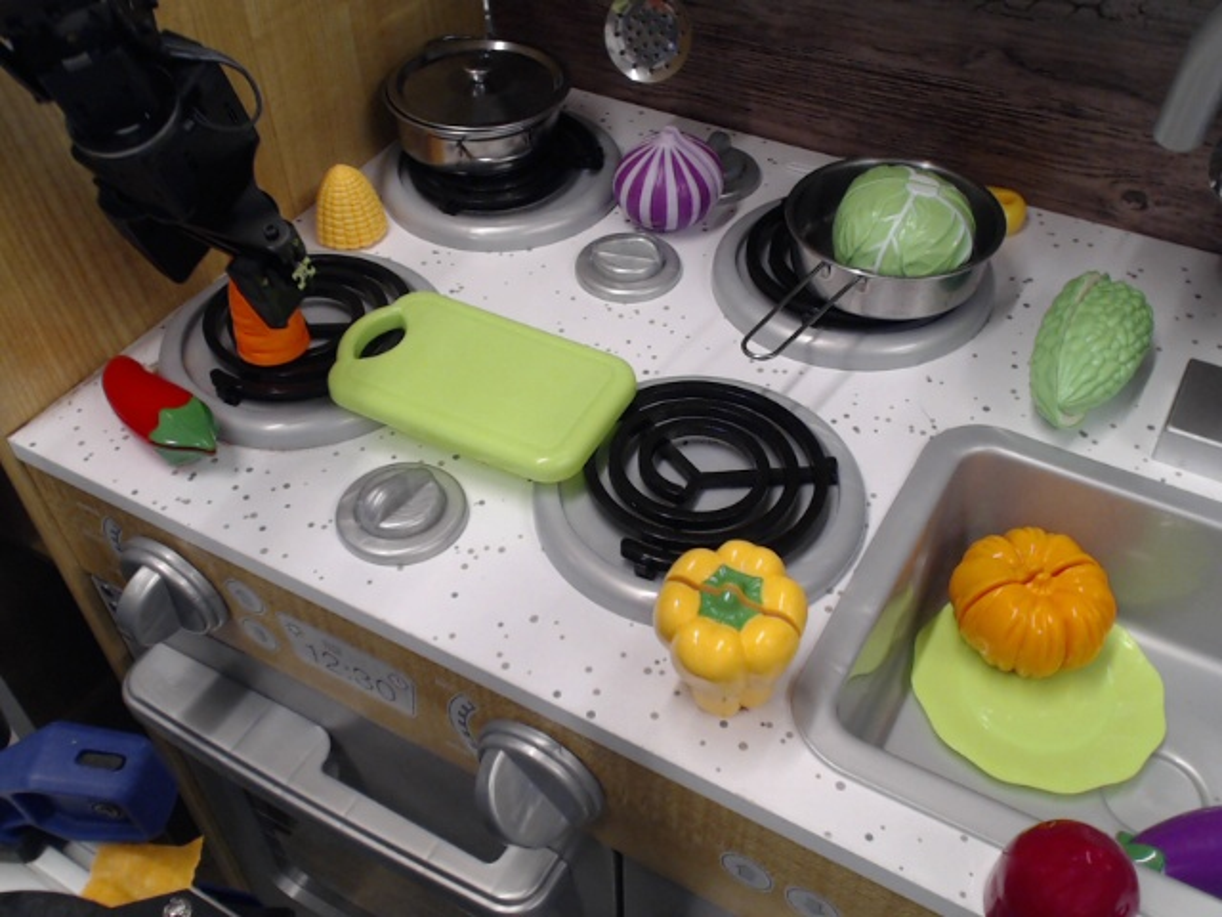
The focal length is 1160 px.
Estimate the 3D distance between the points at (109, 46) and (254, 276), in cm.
9.8
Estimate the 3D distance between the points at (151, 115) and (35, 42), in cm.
4.0
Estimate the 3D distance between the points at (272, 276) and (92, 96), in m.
0.092
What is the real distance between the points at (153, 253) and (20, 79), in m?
0.119
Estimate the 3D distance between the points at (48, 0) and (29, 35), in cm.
4.6
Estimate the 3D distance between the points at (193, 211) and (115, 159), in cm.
4.1
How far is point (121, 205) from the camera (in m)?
0.459
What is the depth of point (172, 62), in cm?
40.8
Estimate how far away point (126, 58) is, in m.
0.371
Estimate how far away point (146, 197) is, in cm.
43.2
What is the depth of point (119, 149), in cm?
39.1
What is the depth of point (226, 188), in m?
0.438
